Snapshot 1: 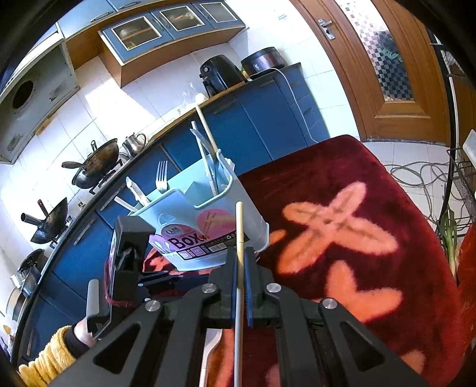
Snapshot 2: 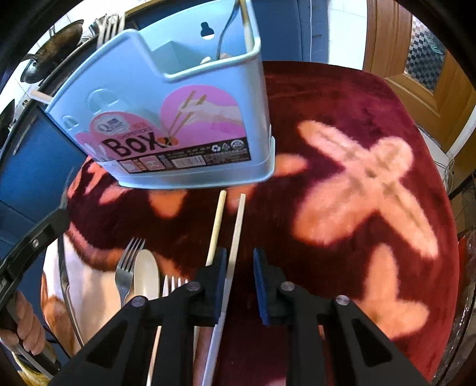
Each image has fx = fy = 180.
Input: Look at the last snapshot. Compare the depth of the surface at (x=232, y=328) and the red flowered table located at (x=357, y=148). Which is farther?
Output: The red flowered table located at (x=357, y=148).
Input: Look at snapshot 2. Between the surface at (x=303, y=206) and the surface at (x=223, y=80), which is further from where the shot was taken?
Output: The surface at (x=303, y=206) lies farther out.
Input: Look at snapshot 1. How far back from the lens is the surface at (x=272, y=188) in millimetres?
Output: About 360mm.
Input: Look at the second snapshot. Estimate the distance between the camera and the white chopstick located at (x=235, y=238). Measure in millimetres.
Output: That's 127mm.
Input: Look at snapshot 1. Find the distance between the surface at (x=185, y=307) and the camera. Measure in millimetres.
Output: About 66mm from the camera.
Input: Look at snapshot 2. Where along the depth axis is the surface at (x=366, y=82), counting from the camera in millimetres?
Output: Roughly 194mm.
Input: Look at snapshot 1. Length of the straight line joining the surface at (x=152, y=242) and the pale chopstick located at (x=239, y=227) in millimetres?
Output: ~216mm
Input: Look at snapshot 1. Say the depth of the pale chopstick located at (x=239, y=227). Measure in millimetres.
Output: Around 124mm.
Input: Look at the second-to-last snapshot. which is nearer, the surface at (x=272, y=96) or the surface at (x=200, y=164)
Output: The surface at (x=200, y=164), I think.
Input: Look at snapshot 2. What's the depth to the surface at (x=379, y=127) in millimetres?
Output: That's 150mm.
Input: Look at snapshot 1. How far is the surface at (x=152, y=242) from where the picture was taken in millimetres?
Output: I'd estimate 278mm.
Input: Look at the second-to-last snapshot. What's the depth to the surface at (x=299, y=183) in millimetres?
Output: About 321mm.
